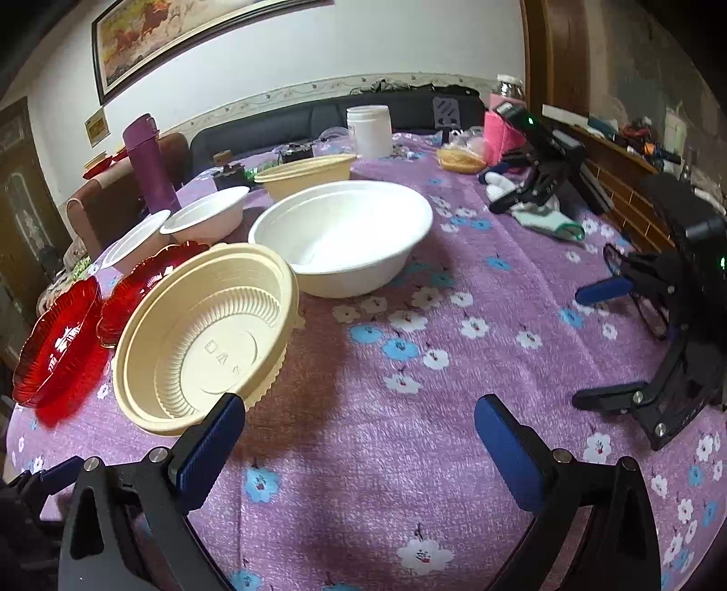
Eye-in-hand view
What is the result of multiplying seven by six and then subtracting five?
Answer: The result is thirty-seven.
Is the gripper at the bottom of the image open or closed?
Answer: Open
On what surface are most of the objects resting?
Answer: A purple floral tablecloth
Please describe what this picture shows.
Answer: The picture shows white, cream and red bowls and dishes on a table in a room, together with a purple cylindrical container, a white tub and several black robotic grippers.
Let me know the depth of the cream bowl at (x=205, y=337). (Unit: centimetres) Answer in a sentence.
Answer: The depth is 19.4 cm.
